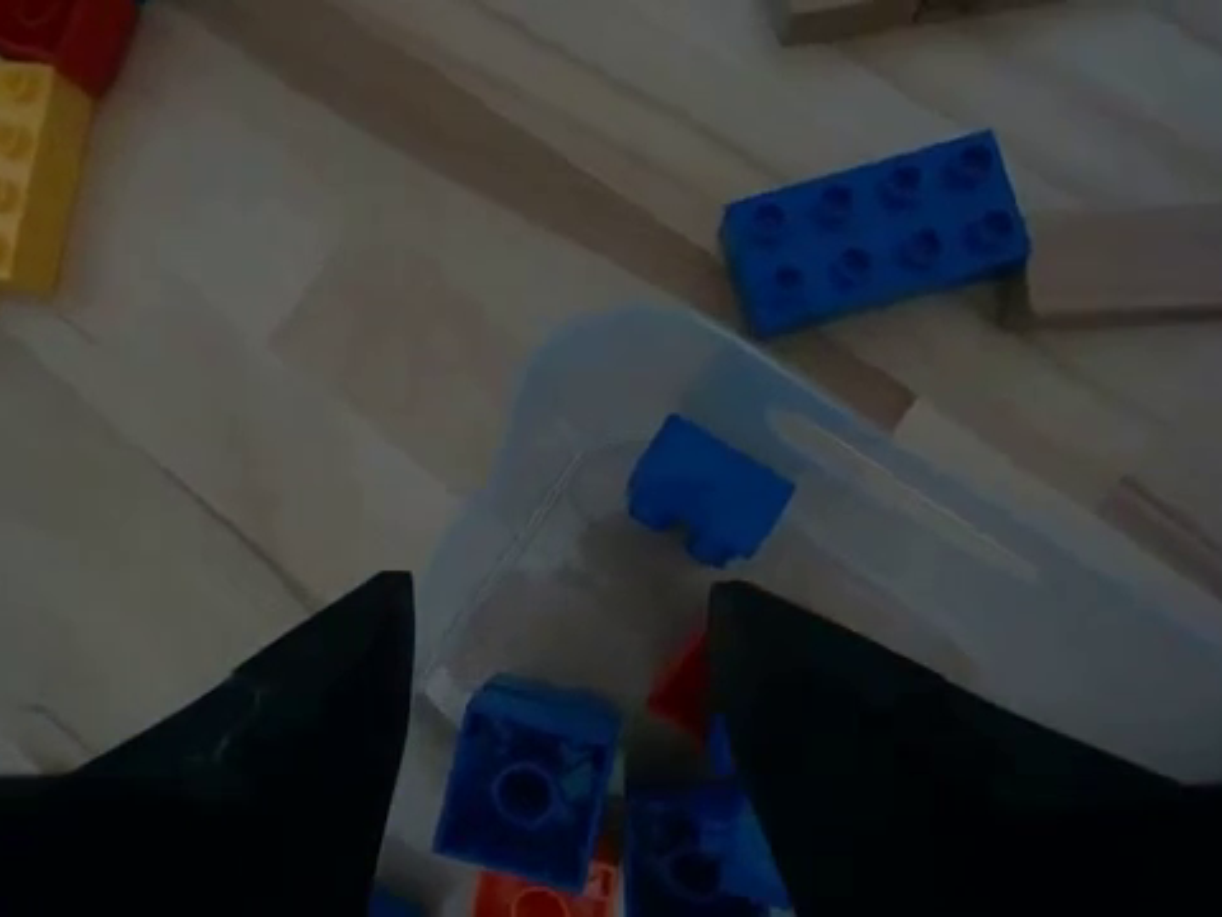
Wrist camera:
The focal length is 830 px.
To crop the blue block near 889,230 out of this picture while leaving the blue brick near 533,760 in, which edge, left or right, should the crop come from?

Right.

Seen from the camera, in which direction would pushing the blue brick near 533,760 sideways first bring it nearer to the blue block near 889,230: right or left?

Right.

